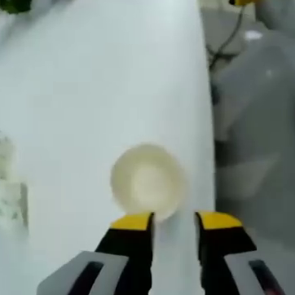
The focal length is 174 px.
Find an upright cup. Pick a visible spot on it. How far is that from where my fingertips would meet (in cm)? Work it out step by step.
Where the fingertips would meet: at (167, 205), depth ≈ 12.4 cm
Upright cup: at (147, 181), depth ≈ 15.8 cm
Forward = object depth - fingertip depth = 15.8 - 12.4 = 3.4 cm
Right of the fingertips ≈ -1.9 cm
Down from the fingertips ≈ -1.1 cm
Total distance = √(forward² + right² + down²) = √(3.4² + (-1.9)² + (-1.1)²) = 4.0 cm
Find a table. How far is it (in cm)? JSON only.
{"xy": [79, 76], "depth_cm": 28.9}
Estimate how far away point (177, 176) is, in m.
0.160
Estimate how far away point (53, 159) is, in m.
0.241
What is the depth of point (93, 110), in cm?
27.0
